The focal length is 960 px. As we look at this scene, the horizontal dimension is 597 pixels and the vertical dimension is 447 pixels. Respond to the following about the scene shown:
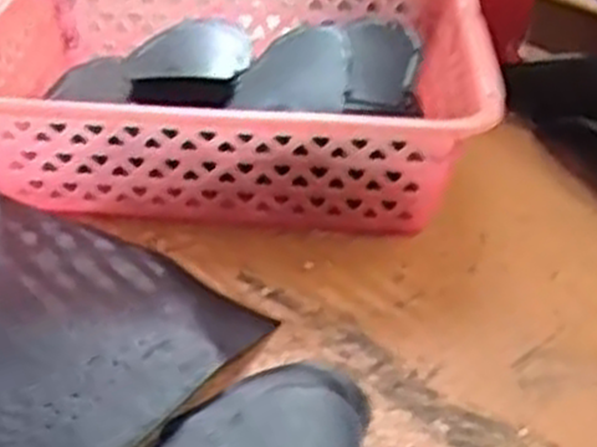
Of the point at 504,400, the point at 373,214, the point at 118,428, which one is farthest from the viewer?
the point at 373,214

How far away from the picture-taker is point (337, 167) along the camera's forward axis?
71.9 centimetres

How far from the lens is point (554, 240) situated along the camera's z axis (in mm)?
766

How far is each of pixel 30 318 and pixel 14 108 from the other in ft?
0.53

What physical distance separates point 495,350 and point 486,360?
11 millimetres

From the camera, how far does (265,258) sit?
0.74m

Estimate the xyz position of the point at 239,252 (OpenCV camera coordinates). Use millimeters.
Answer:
(-46, 23, 747)

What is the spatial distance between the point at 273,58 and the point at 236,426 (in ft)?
1.11

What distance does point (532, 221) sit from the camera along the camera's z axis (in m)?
0.79

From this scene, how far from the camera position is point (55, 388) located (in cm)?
57.7

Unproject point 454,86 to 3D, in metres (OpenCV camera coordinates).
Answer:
(0.129, -0.114, 0.810)

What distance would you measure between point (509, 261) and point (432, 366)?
5.36 inches

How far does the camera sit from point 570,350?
0.66 meters

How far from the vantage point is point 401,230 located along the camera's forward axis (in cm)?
76.1

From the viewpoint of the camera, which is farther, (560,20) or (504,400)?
(560,20)

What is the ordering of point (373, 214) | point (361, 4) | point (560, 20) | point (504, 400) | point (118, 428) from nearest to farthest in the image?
point (118, 428), point (504, 400), point (373, 214), point (361, 4), point (560, 20)

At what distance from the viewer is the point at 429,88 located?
85.8 cm

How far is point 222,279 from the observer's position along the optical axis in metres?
0.71

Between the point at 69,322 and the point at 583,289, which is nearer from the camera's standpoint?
the point at 69,322

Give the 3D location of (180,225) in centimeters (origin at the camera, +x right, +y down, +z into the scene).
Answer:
(-9.2, 0.1, 75.4)

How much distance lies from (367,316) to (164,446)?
189mm

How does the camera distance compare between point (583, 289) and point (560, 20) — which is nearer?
point (583, 289)

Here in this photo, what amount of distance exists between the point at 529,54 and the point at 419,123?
19.61 inches
